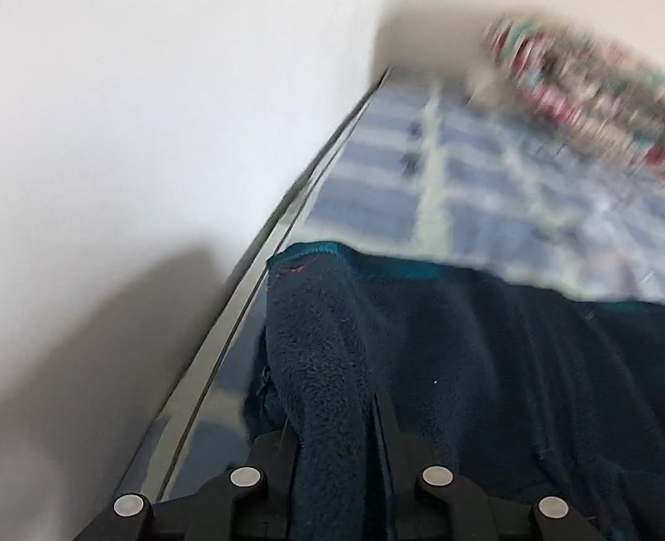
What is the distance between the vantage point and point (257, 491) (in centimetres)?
6.3

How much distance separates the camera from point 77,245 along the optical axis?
12.7 centimetres

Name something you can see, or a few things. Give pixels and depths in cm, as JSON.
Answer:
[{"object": "dark navy fleece jacket", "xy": [524, 361], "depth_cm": 14.5}, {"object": "white wall", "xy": [59, 163], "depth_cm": 10.6}]

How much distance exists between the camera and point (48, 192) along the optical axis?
0.344ft

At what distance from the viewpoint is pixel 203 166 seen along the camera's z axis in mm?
215

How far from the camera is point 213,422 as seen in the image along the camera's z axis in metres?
0.196

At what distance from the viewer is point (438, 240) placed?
352 millimetres

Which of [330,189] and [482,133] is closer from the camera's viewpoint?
[330,189]

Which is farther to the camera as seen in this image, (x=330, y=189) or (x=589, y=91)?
(x=589, y=91)

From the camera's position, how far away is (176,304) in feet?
0.725

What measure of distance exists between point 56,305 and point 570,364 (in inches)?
8.58

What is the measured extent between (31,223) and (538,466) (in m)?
0.205

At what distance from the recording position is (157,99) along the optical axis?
15.1cm

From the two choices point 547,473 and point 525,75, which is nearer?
point 547,473

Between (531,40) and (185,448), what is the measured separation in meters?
0.861

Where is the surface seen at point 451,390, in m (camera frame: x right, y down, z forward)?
(0.044, 0.043, 0.130)

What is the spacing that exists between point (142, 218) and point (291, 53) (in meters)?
0.209

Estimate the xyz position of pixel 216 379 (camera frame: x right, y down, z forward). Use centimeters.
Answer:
(-7.1, 6.5, 21.8)
